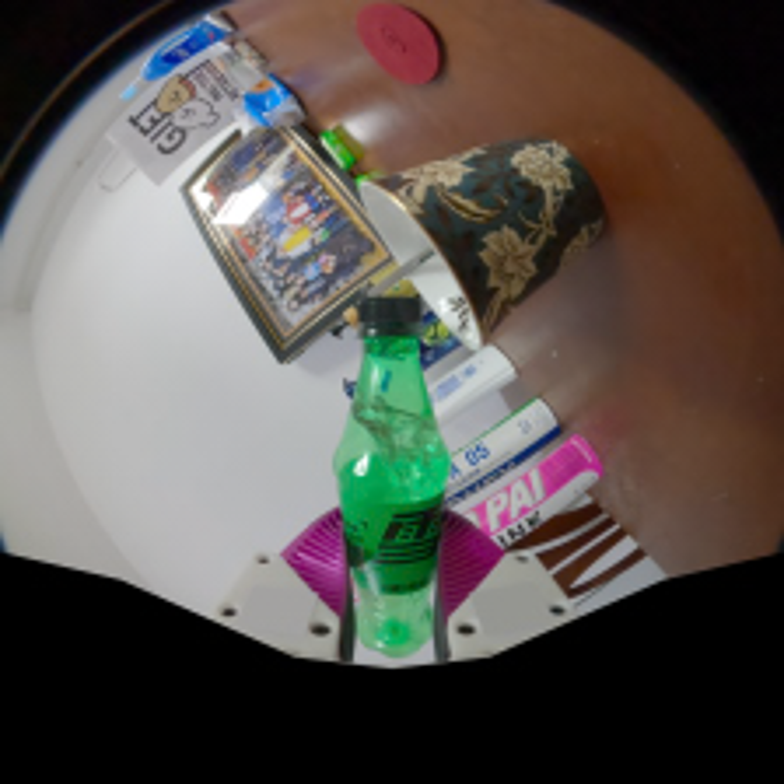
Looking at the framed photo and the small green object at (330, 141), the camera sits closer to the small green object.
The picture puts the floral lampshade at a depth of 91 mm.
